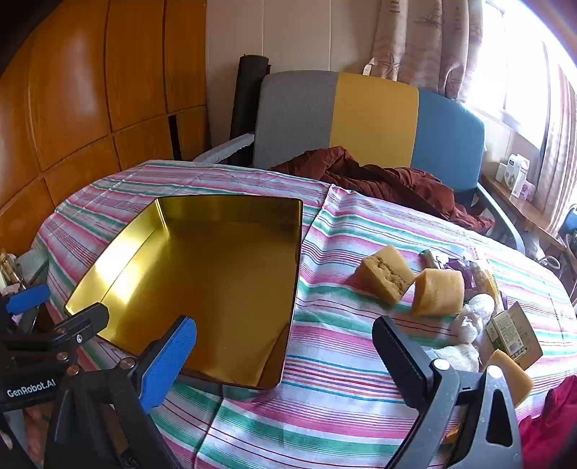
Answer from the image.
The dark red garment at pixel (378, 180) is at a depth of 553 millimetres.
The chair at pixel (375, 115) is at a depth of 763 millimetres.
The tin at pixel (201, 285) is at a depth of 272 millimetres.
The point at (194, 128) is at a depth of 1163 millimetres.
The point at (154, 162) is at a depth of 685 millimetres.
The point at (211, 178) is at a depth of 535 millimetres.
